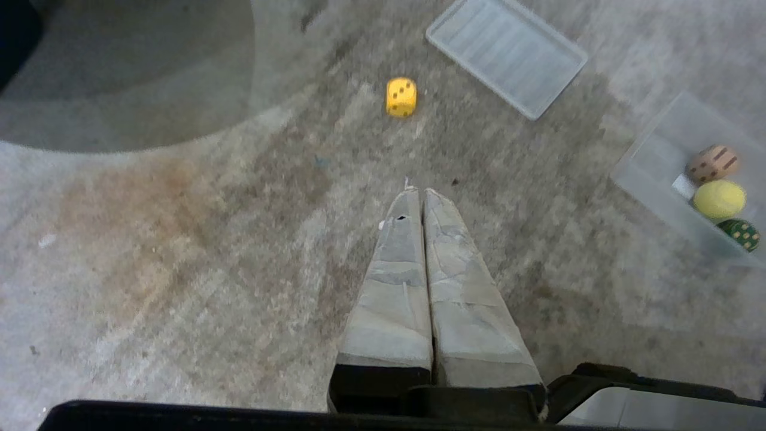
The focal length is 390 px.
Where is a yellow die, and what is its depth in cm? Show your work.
Location: (401, 96)
Edges: (401, 77), (401, 117)
Size in pixels = 117 - 77 = 40 px
Real size ≈ 6.5 cm
Depth = focal length * real size / size in pixels = 390 * 6.5 / 40 = 63.4 cm
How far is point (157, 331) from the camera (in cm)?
59.7
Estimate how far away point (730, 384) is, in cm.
61.2
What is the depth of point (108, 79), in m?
0.689
